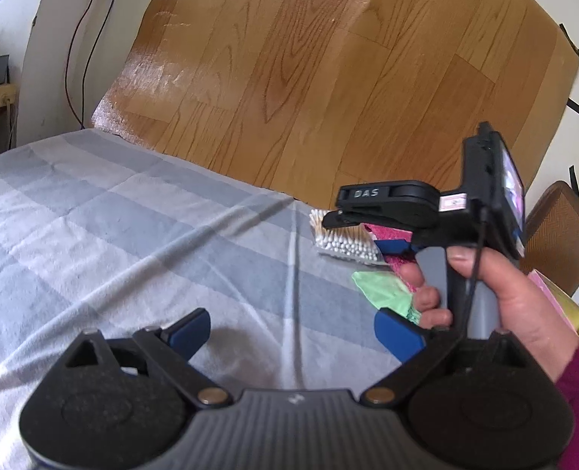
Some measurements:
- the surface at (208,186) depth value: 31 cm
- the surface at (61,192) distance to camera: 20 cm
- real distance the surface at (154,391) to the surface at (496,57): 54 cm
- depth at the surface at (345,369): 17 cm
- measured distance the surface at (208,186) to the surface at (345,369): 24 cm
- est. distance the surface at (61,192) to the surface at (195,141): 22 cm
- the surface at (154,391) depth value: 6 cm
- depth reading for the surface at (381,173): 43 cm
